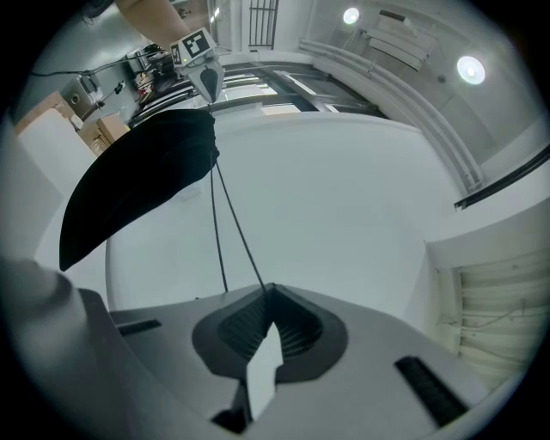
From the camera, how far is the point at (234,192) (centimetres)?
Approx. 53.4 cm.
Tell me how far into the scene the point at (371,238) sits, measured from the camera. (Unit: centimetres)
Approx. 52.6 cm.
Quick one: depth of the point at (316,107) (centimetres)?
Approx. 121.6 cm.
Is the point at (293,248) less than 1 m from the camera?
Yep.
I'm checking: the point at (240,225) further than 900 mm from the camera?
Nope.
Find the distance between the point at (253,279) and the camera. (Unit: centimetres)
Approx. 43.2 cm.
